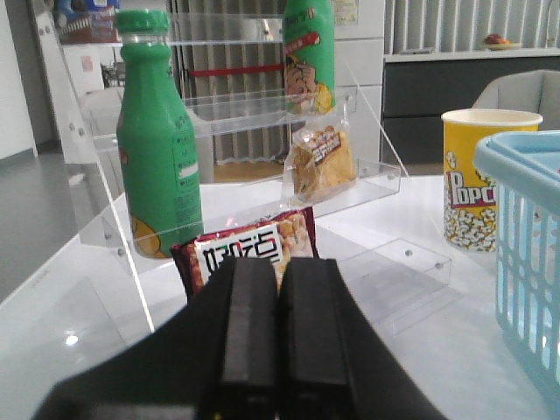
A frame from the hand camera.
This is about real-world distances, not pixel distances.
Pixel <494, 155> and pixel <320, 362> sit about three hundred twenty-six millimetres from each other.
Pixel <308, 83> and pixel <287, 54> sit about forty-five millimetres from each other.
Pixel <150, 367> and pixel <59, 254> sit about six hundred forty-seven millimetres from each other.
Pixel <150, 367> and pixel <287, 54> differ in depth, and the closer of them is pixel <150, 367>.
